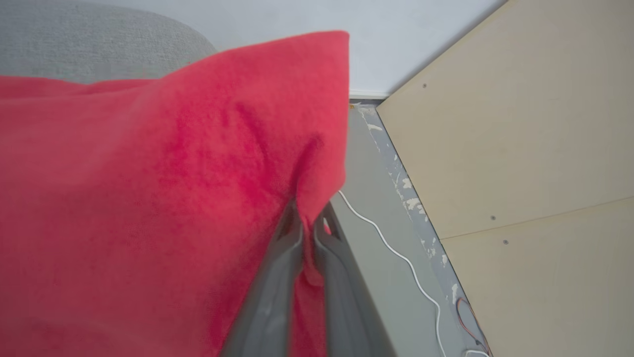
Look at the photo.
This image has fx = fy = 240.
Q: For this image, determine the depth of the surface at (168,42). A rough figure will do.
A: 26 cm.
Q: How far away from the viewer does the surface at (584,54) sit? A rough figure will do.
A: About 47 cm.
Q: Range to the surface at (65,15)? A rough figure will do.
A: It's about 20 cm away.
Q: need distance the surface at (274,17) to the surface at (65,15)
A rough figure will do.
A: roughly 33 cm
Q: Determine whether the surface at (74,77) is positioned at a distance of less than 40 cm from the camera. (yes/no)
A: Yes.
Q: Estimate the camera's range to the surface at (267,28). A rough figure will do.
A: Looks like 46 cm.
